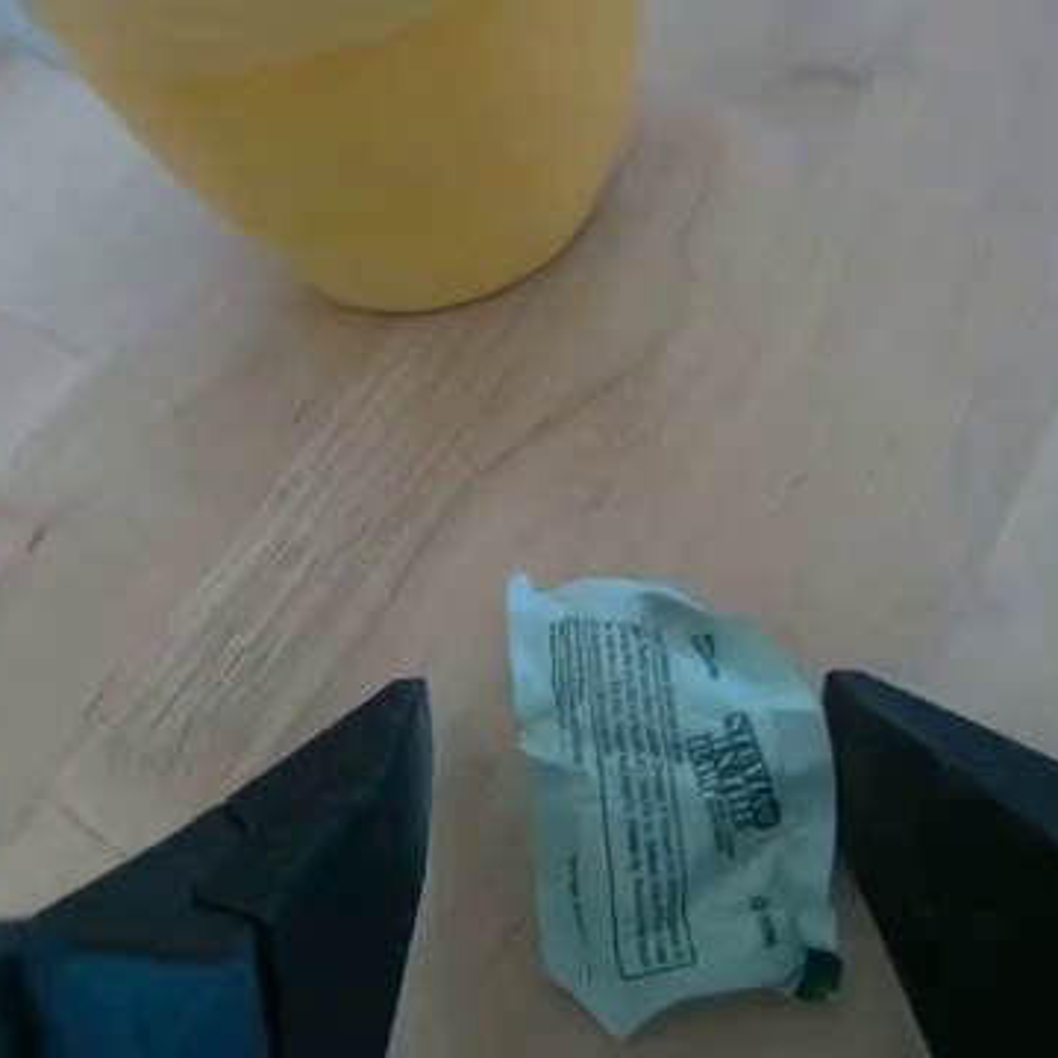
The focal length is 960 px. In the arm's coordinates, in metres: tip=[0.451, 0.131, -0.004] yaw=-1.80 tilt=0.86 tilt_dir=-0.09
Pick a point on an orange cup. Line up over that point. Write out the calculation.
Orange cup: at (380, 148)
Spot straight below the gripper: (621, 704)
Gap right in the image ≈ -0.025 m
Gap up in the image ≈ 0.065 m
Image right, in the arm's axes = (cos(yaw), sin(yaw)) = (cos(-1.80), sin(-1.80)) = (-0.227, -0.974)
Image up, in the arm's axes = (-sin(yaw), cos(yaw)) = (0.974, -0.227)
Move = gap right × image right + gap up × image up = -0.025 × (-0.227, -0.974) + 0.065 × (0.974, -0.227) = (0.069, 0.010) m
New position = tip + move = (0.451, 0.131) + (0.069, 0.010) = (0.520, 0.141) m
Distance to move = √(0.069² + 0.010²) = 0.070 m
Lined up before the move (within 0.02 m)? 0.070 ≥ 0.02, so no
